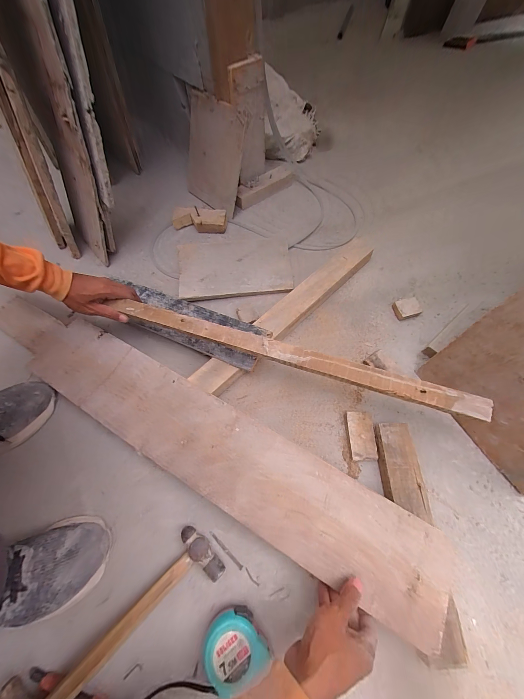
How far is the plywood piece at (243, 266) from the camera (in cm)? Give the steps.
Edges: (179, 272), (291, 266)
Physical size ≈ 28.1 cm
Size in the image = √((291 - 179)² + (272 - 266)²) = 112 px
Focal length ≈ 260 px
Distance = focal length × physical size / size in the image = 260 × 28.1 / 112 = 65.2 cm
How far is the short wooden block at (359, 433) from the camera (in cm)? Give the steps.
Edges: (357, 411), (364, 461)
Physical size ≈ 9.4 cm
Size in the image = √((364 - 357)² + (461 - 411)²) = 50 px
Distance = focal length × physical size / size in the image = 260 × 9.4 / 50 = 48.9 cm
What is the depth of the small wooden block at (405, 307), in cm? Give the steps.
Edges: (393, 313), (420, 304)
Physical size ≈ 6.4 cm
Size in the image = √((420 - 393)² + (313 - 304)²) = 28 px
Distance = focal length × physical size / size in the image = 260 × 6.4 / 28 = 59.4 cm
